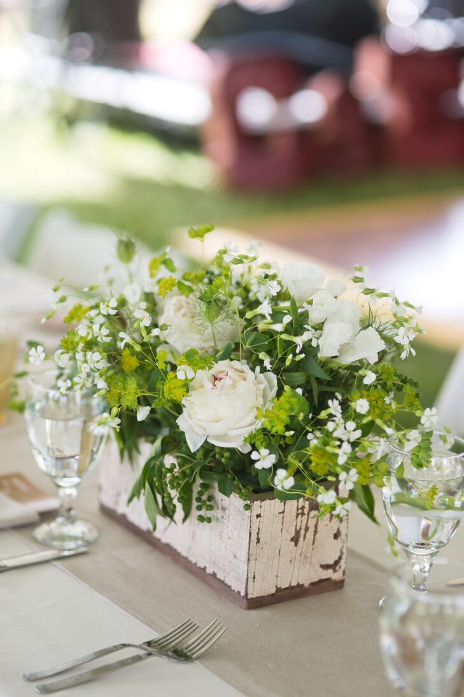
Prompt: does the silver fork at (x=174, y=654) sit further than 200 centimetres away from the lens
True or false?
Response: false

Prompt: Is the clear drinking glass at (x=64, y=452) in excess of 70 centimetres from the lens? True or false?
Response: true

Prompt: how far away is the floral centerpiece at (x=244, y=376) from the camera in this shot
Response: 120 centimetres

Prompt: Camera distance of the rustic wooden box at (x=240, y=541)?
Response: 125 centimetres

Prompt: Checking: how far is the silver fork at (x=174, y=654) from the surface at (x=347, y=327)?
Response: 32 centimetres

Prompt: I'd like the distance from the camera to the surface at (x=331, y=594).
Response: 131 centimetres

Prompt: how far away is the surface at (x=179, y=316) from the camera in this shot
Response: 127 centimetres

